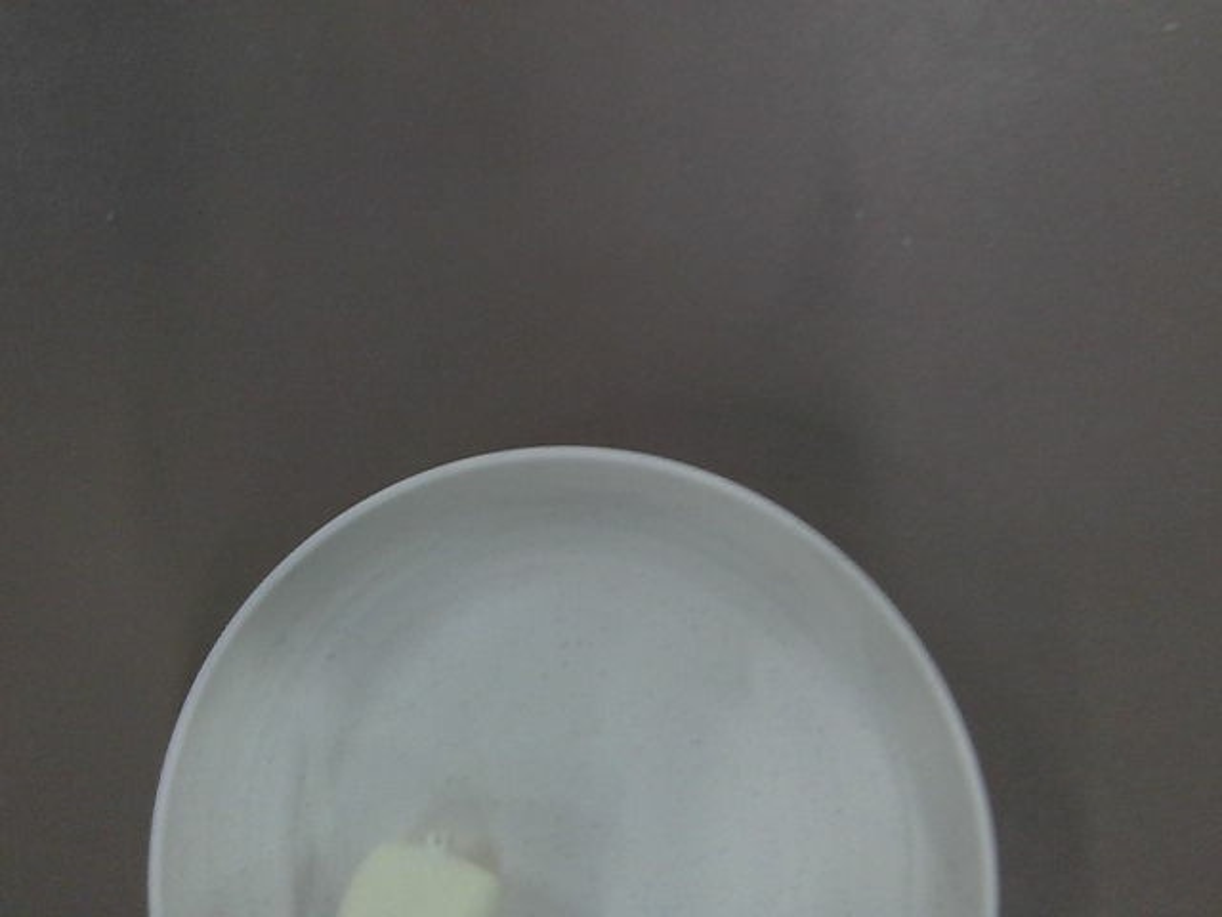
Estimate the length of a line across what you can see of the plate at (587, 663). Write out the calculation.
True size ≈ 17.9 cm
Opposite edges: (195, 682), (942, 682)
Apparent size = 942 − 195 = 747 px
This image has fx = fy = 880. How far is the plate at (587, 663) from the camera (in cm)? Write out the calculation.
Distance = focal length × true size ÷ apparent size = 880 × 17.9 ÷ 747 = 21.1 cm
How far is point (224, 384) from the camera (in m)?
0.249
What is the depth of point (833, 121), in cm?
24.0
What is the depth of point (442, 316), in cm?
24.5
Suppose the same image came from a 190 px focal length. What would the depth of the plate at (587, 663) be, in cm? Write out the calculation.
Distance = focal length × true size ÷ apparent size = 190 × 17.9 ÷ 747 = 4.6 cm
